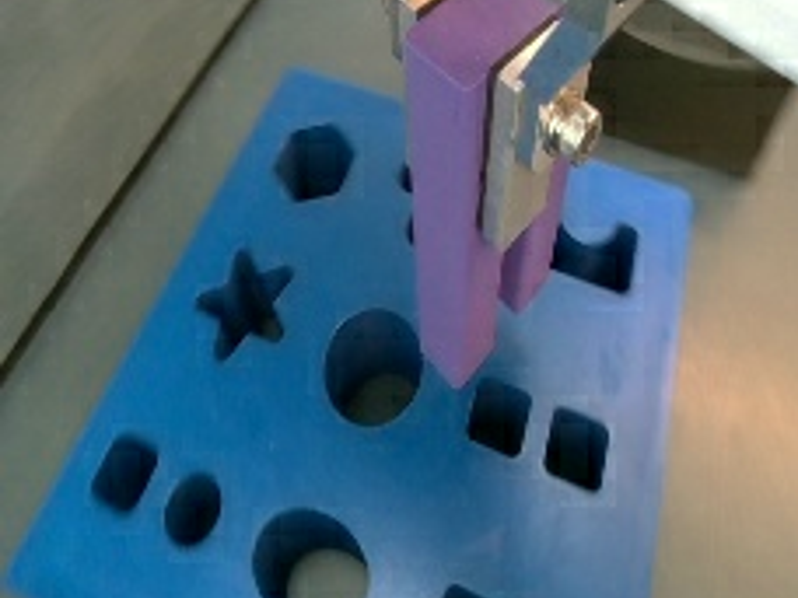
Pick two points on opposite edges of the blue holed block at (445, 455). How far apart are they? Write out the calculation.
Real size ≈ 22.6 cm
Endpoints: (131, 356), (655, 522)
Apparent size = √((655 - 131)² + (522 - 356)²) = 550 px
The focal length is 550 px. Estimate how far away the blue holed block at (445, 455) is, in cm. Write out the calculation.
Depth = focal length · real size / apparent size = 550 · 22.6 / 550 = 22.6 cm
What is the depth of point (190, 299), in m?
0.254
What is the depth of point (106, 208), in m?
0.339
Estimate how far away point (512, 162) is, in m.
0.129
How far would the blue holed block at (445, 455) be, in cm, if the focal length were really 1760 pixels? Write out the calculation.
Depth = focal length · real size / apparent size = 1760 · 22.6 / 550 = 72.3 cm
